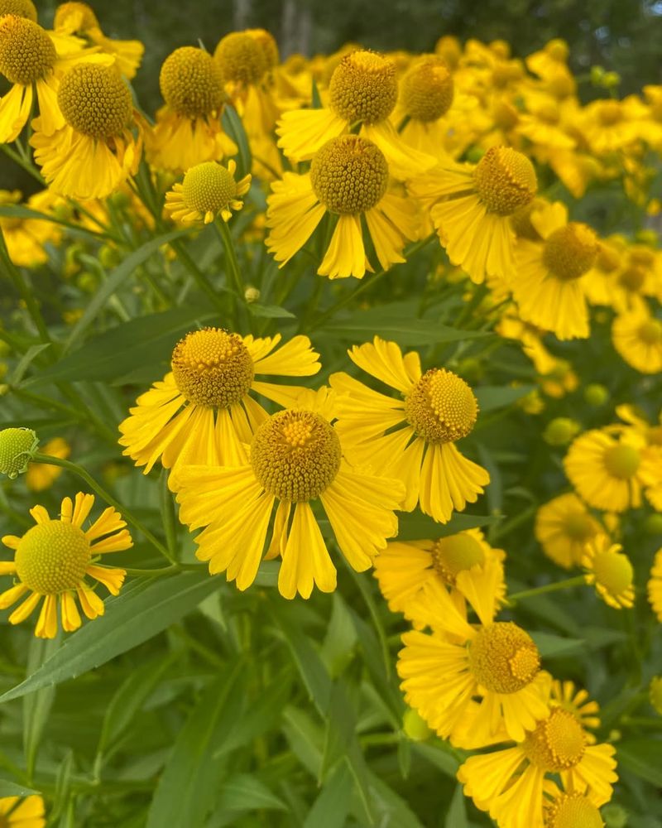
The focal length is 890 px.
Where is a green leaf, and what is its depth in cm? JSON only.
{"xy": [127, 347], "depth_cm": 19.3}
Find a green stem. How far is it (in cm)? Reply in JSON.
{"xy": [105, 497], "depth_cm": 15.4}
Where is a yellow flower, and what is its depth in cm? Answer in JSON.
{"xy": [293, 486], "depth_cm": 15.6}
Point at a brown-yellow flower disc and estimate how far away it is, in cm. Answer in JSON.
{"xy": [295, 455], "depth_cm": 15.2}
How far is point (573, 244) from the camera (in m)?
0.22
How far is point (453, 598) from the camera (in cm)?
18.9
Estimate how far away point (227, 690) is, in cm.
21.6
